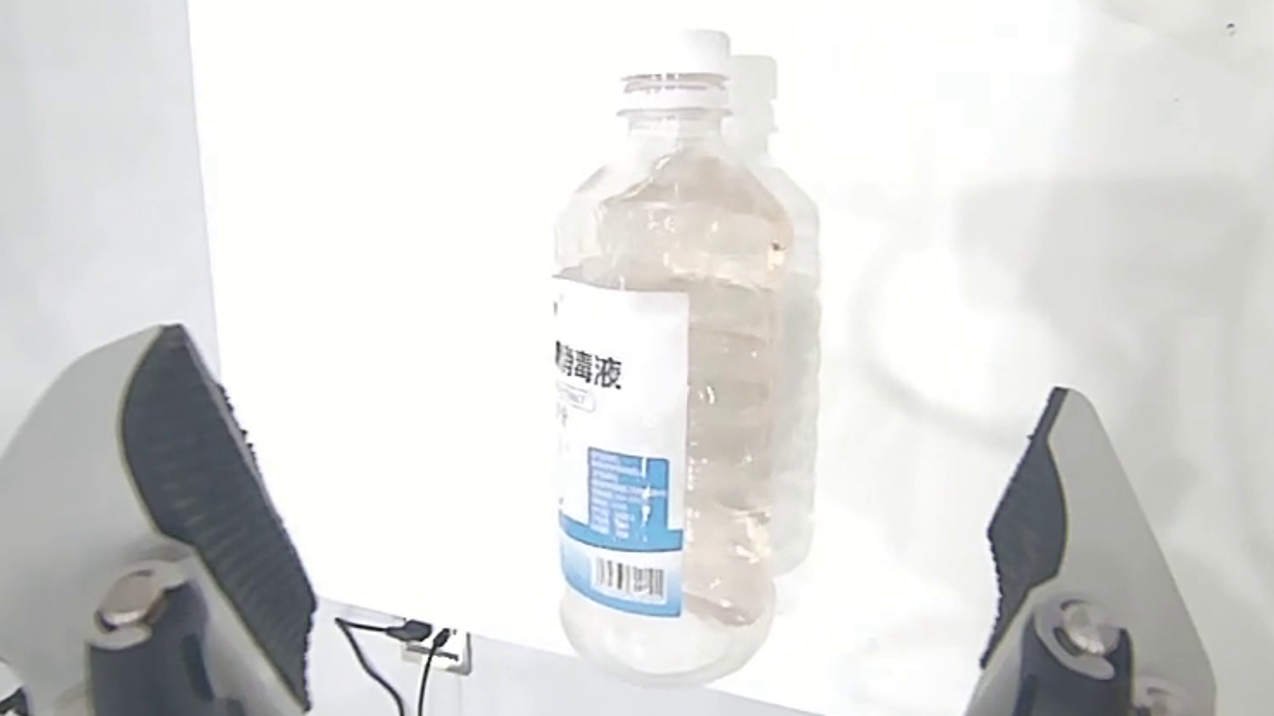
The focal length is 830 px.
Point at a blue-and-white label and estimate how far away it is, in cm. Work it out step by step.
Location: (617, 345)
Endpoints: (621, 290), (621, 611)
Apparent size = 611 - 290 = 321 px
Actual size: about 8.8 cm
Depth = focal length * actual size / apparent size = 830 * 8.8 / 321 = 22.8 cm
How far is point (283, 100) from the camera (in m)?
0.305
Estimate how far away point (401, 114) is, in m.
0.289
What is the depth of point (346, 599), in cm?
35.2
